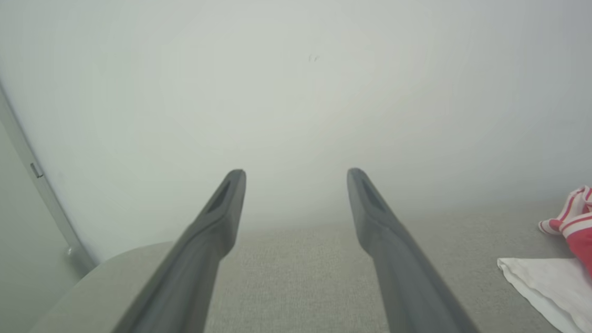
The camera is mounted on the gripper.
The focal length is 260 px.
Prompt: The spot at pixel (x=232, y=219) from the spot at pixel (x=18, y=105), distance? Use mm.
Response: approx 756 mm

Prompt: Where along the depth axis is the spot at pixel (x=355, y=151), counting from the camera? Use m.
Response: Its depth is about 0.553 m.

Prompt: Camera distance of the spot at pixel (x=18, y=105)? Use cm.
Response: Maybe 54.1 cm.

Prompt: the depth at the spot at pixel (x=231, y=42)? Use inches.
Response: Maybe 19.0 in.

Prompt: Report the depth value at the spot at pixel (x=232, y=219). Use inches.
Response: Around 3.5 in.

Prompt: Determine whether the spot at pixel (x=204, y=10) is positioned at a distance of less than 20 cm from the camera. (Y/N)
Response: N

